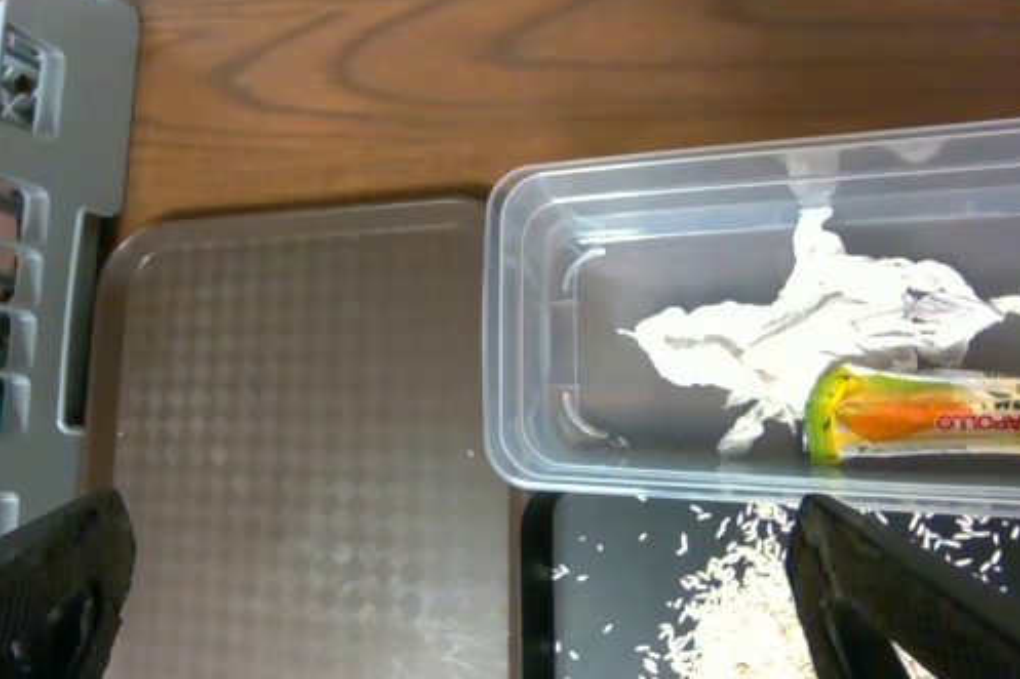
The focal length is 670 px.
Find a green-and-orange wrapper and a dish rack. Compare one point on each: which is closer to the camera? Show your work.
Green-and-orange wrapper: at (883, 413), depth ~ 28.6 cm
Dish rack: at (9, 72), depth ~ 41.3 cm
Depths: 28.6 < 41.3
Closer: green-and-orange wrapper
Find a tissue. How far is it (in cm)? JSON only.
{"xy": [879, 312], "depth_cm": 29.6}
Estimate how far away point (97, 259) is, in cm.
46.0
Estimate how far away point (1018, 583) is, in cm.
28.9
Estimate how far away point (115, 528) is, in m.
0.093
